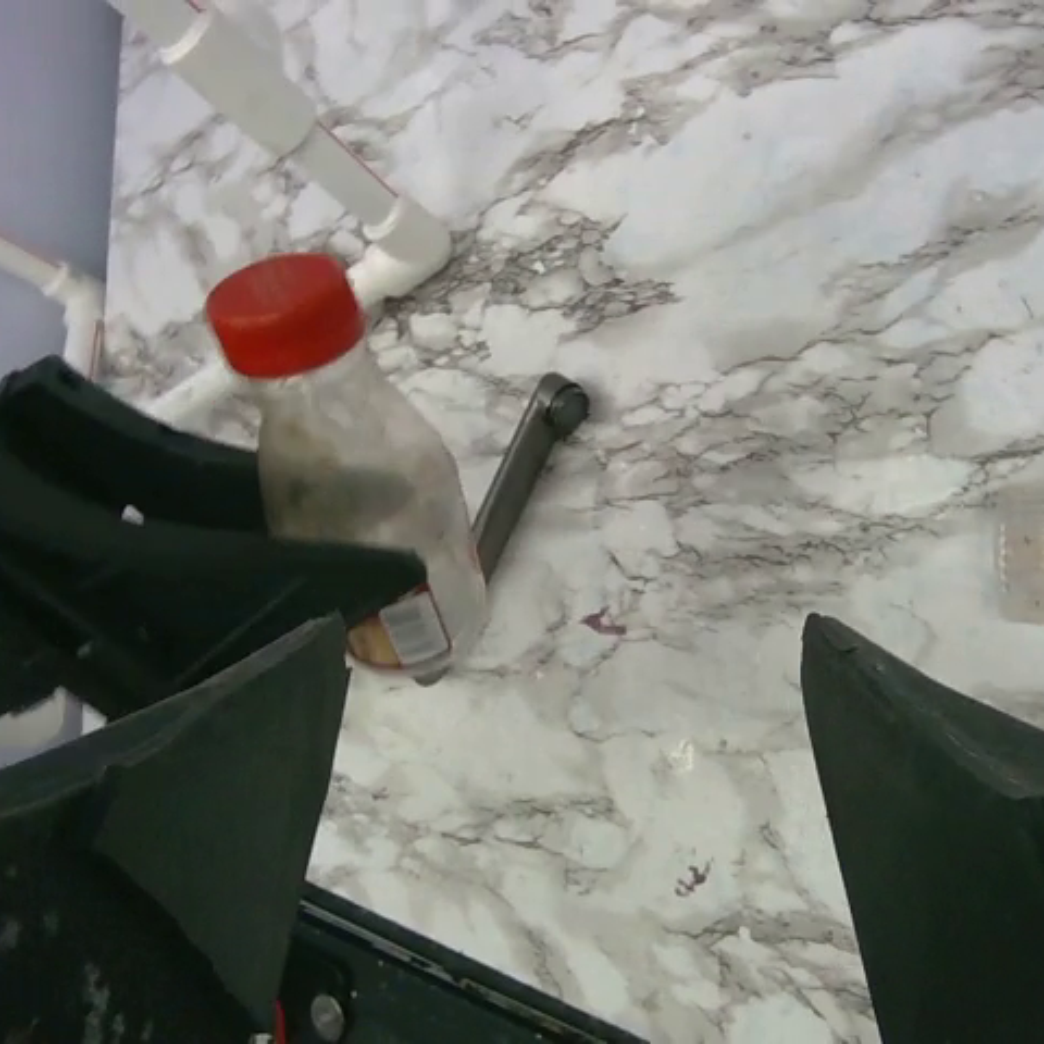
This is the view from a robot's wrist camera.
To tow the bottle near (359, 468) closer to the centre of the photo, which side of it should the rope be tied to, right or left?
right

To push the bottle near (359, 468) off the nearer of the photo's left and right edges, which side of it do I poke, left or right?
right

